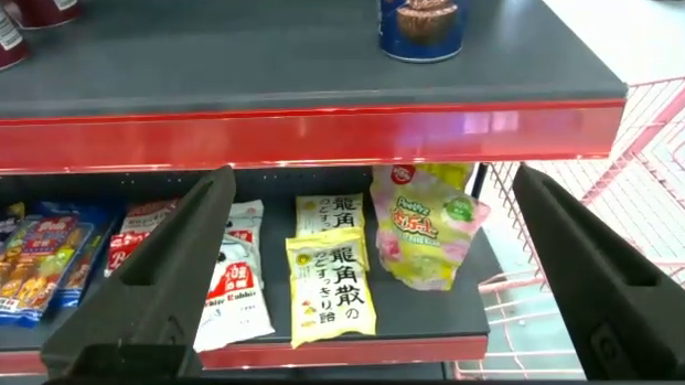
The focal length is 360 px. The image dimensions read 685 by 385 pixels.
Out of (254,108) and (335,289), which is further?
(335,289)

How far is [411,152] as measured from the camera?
0.289m

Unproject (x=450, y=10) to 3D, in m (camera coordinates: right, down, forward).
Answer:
(0.087, -0.146, 0.287)

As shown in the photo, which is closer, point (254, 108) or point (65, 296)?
point (254, 108)

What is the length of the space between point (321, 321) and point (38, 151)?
470 millimetres

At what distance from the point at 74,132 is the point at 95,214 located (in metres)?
0.539

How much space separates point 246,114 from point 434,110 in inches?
5.55

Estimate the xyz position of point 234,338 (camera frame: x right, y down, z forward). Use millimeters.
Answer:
(-177, 238, 590)

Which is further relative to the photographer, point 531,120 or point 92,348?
point 531,120

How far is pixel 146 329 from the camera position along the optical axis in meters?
0.070

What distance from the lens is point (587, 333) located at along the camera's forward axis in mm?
83

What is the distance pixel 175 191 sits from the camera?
753 mm

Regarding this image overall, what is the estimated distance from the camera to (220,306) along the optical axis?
611 millimetres

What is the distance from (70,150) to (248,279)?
1.351 feet

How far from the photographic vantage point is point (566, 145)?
0.284 metres

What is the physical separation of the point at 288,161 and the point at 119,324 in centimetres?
22.2

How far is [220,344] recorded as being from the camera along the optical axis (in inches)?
23.03

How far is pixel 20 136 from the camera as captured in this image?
0.265m

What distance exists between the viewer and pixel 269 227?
73.4cm

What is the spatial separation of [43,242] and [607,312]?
834mm

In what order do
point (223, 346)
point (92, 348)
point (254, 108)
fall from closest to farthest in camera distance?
1. point (92, 348)
2. point (254, 108)
3. point (223, 346)

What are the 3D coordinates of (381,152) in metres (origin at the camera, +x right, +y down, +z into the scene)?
(0.031, -0.031, 0.287)

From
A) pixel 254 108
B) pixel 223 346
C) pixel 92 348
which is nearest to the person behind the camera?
pixel 92 348
